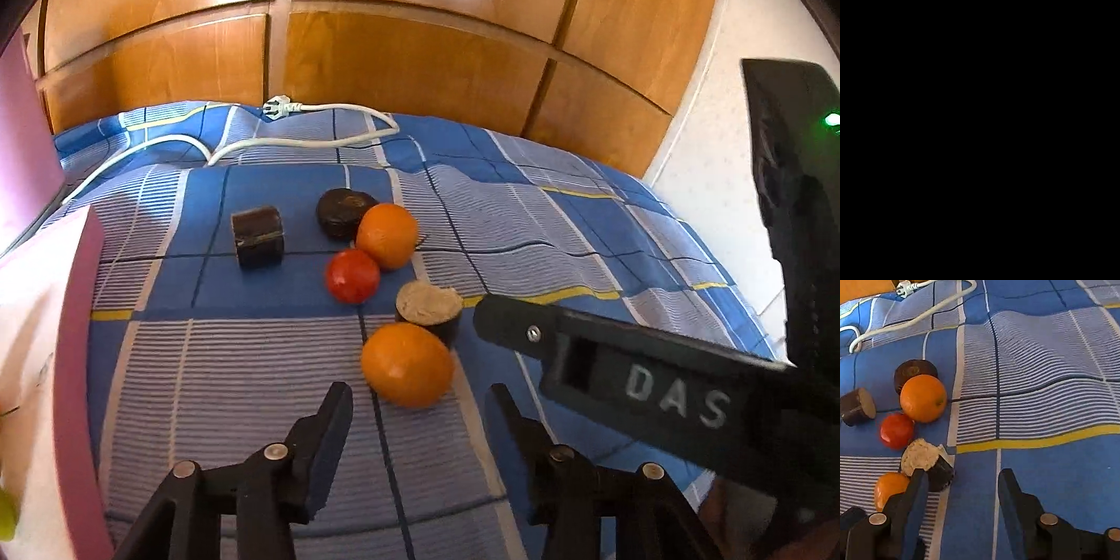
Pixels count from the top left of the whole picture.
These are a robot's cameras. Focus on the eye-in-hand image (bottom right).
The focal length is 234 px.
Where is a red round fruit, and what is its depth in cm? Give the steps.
Position in the image: (897, 430)
Opposite edges: (885, 445), (908, 416)
Apparent span = √((908 - 885)² + (445 - 416)²) = 37 px
True span ≈ 2.9 cm
Depth = focal length × true span / apparent span = 234 × 2.9 / 37 = 18.3 cm
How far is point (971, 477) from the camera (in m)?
0.154
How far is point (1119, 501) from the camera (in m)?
0.108
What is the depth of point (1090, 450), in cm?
13.4
